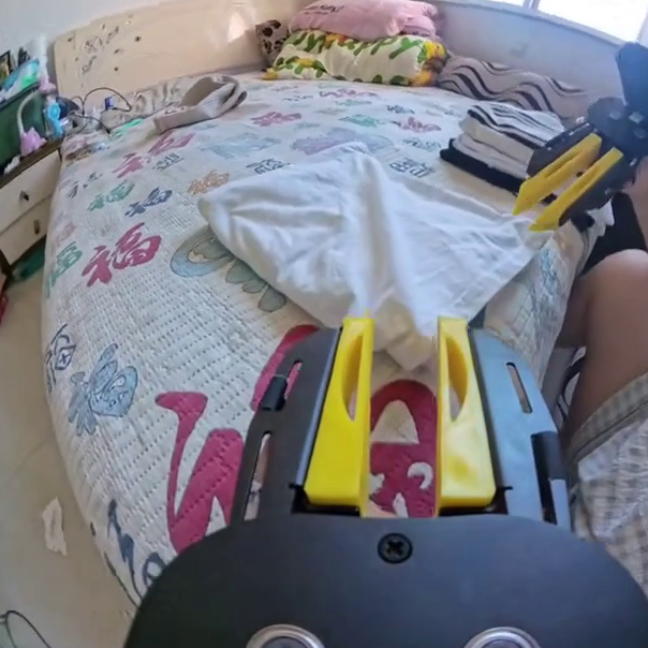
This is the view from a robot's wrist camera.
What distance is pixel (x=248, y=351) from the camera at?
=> Close to 10.8 in.
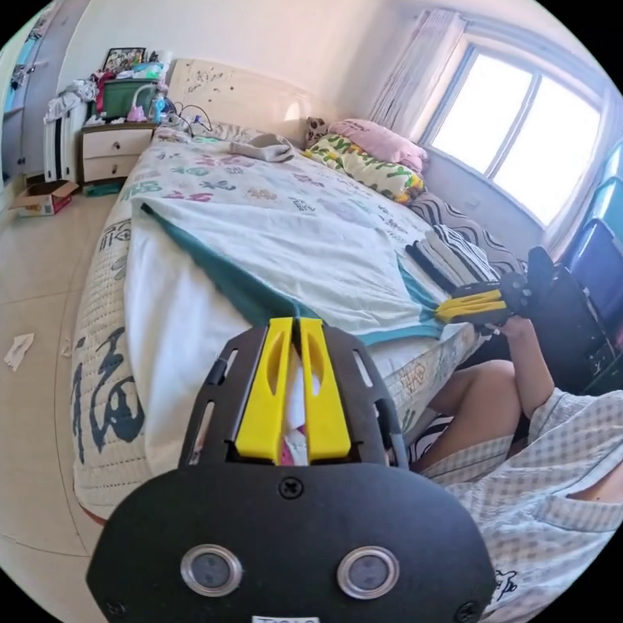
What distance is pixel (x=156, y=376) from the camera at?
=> Close to 5.6 in.
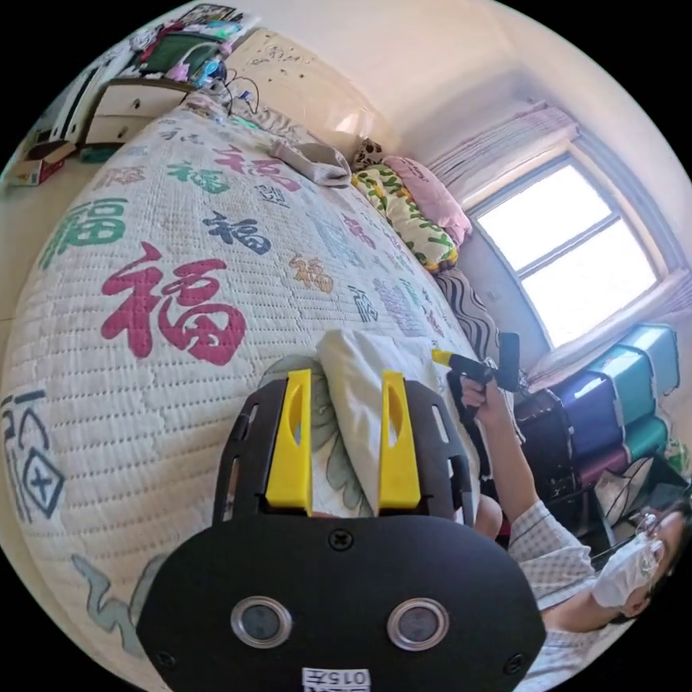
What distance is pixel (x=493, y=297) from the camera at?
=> Close to 66.0 in.
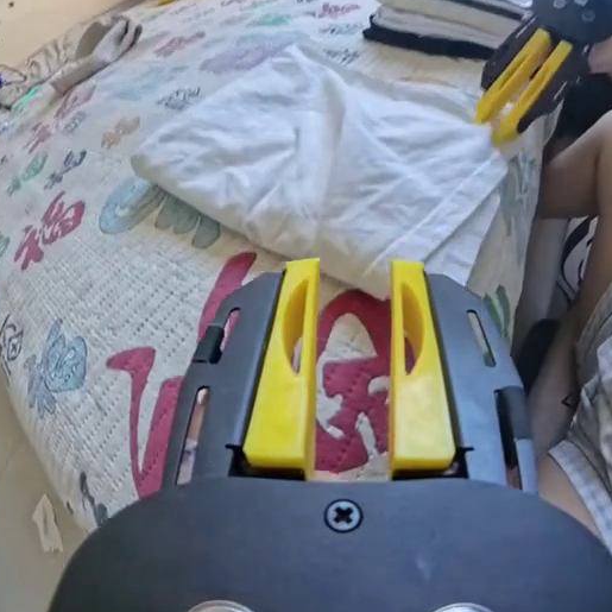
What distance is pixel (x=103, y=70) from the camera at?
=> Close to 27.2 in.
